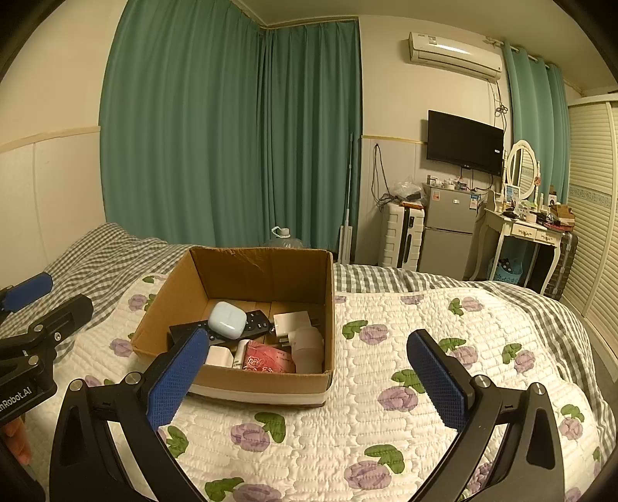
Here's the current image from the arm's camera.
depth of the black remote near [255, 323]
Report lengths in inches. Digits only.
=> 13.5
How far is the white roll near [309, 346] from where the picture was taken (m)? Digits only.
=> 0.290
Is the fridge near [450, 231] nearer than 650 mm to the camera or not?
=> nope
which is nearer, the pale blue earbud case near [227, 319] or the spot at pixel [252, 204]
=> pale blue earbud case near [227, 319]
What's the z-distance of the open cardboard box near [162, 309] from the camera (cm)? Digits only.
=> 26.7
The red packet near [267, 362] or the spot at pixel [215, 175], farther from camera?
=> spot at pixel [215, 175]
